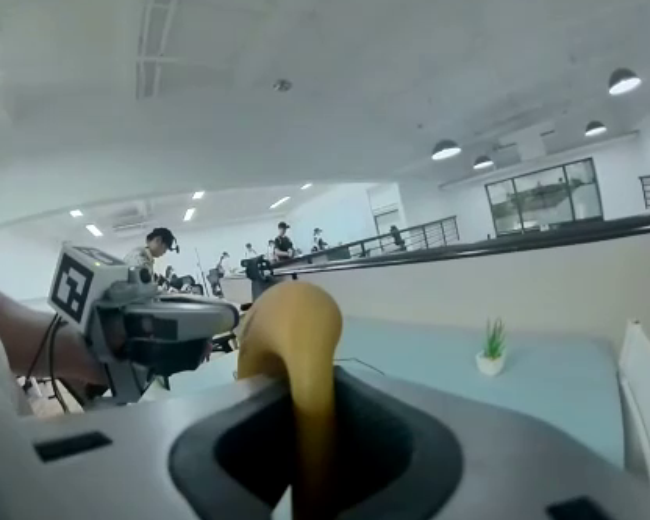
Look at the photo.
> distance from camera to pixel (403, 305)? Answer in m. Round it.
0.9 m
> distance from pixel (357, 44) to pixel (135, 158)? Answer in m. Round it.
3.1 m
> Which is nearest the camera out of pixel (367, 105) and pixel (122, 172)?
pixel (122, 172)
> Say the depth of pixel (241, 121). Answer in m. Round it.
2.9 m
